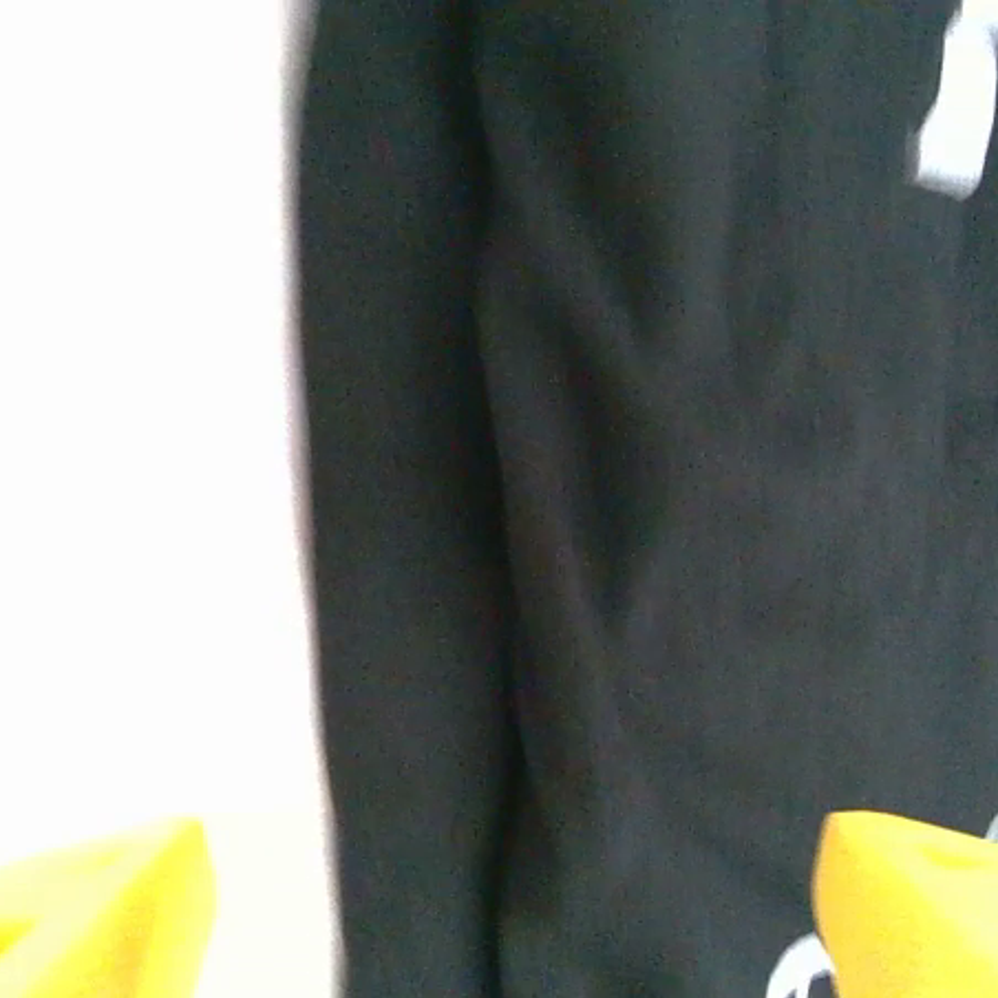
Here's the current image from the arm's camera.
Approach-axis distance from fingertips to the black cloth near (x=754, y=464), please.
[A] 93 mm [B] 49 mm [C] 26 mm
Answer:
A
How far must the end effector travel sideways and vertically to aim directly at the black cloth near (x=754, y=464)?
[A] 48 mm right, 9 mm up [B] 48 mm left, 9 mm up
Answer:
A
